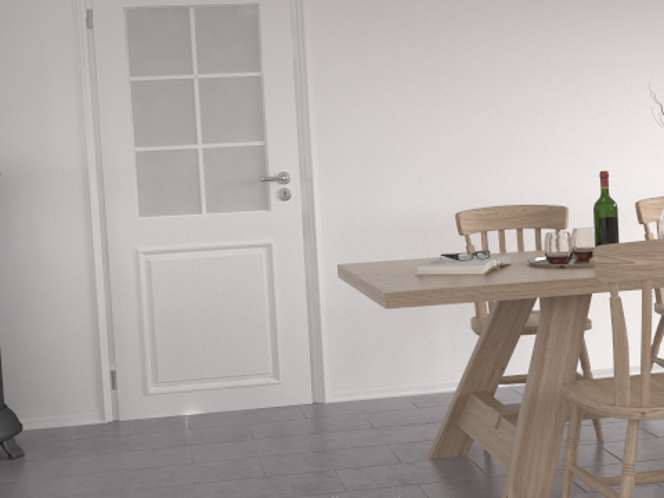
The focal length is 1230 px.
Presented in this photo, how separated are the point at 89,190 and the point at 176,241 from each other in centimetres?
45

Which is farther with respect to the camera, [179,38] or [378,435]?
[179,38]

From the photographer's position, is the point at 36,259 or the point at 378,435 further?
the point at 36,259

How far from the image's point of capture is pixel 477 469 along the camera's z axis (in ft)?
14.4

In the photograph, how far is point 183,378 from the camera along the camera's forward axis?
5649mm

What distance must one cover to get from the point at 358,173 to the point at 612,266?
2.69 m

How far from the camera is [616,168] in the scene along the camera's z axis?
585 centimetres

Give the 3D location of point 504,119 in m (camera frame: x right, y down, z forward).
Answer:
(0.82, -0.61, 5.76)

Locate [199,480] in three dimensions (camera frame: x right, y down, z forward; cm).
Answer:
(-48, 84, 450)

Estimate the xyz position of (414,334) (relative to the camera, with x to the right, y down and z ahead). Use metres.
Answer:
(0.39, 0.40, 5.78)

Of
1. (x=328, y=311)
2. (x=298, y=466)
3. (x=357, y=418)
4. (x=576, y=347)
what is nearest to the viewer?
(x=576, y=347)

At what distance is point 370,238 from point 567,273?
201 centimetres

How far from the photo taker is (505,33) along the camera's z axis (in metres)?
5.73

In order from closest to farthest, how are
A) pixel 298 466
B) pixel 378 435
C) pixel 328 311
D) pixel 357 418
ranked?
1. pixel 298 466
2. pixel 378 435
3. pixel 357 418
4. pixel 328 311

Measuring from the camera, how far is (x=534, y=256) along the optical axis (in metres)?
4.40

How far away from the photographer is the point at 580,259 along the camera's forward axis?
13.7ft

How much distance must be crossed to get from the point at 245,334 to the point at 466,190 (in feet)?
4.04

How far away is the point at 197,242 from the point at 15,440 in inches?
45.4

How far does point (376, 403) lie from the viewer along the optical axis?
565cm

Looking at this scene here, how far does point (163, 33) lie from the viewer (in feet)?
18.2

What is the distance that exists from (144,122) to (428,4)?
1.41 metres

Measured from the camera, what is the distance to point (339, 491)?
4.23m

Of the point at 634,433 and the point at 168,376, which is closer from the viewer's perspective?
the point at 634,433
